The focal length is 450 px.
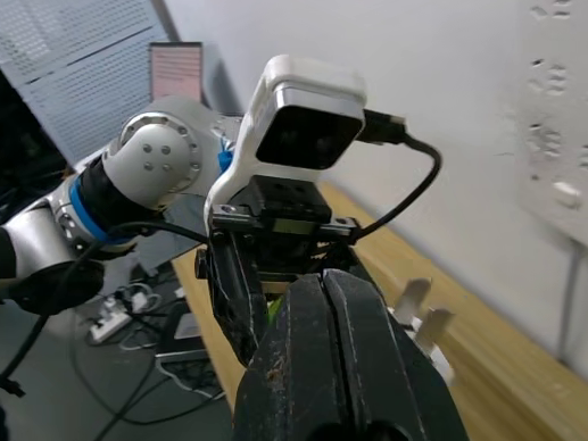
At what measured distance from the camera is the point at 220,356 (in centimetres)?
53.2

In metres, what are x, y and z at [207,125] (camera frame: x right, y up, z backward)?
(-0.060, 0.065, -0.309)

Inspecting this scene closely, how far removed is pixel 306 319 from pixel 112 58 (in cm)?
142.5

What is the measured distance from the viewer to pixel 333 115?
0.646 ft

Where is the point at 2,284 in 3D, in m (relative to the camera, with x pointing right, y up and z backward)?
(-0.209, -0.046, -0.309)

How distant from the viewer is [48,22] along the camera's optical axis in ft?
3.99

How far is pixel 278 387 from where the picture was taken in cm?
6.3

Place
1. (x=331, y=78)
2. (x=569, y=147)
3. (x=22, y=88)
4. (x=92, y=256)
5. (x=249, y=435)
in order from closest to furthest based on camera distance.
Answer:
(x=249, y=435) → (x=331, y=78) → (x=569, y=147) → (x=92, y=256) → (x=22, y=88)

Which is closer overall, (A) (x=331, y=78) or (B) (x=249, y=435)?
(B) (x=249, y=435)

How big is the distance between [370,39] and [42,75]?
1.17 metres

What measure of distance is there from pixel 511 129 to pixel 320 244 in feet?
0.68

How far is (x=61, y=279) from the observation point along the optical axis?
32.5 cm

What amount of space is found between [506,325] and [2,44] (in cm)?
140.4

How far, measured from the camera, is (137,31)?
4.214ft

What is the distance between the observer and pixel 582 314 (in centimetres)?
36.2

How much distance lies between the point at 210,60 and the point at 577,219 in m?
1.03

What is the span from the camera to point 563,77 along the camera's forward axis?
245 mm

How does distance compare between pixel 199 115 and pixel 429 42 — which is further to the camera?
pixel 429 42

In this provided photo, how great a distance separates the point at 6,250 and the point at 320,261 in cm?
23.6

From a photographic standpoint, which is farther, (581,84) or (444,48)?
(444,48)

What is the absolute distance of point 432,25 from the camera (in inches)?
14.45

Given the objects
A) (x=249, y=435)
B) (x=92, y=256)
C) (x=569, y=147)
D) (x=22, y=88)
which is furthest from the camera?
(x=22, y=88)

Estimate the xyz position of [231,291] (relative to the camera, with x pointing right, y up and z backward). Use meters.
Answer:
(-0.025, -0.029, -0.176)
